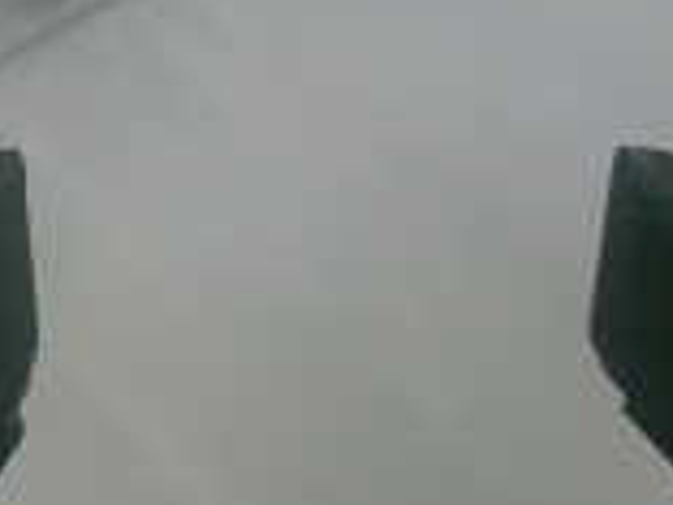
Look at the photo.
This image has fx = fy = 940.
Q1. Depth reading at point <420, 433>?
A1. around 8.3 in

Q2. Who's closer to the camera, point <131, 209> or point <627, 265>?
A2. point <627, 265>

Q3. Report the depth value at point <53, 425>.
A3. around 8.1 in

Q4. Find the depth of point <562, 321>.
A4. around 9.1 in

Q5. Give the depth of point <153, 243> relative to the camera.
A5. around 9.2 in

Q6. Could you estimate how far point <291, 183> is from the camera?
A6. around 9.8 in

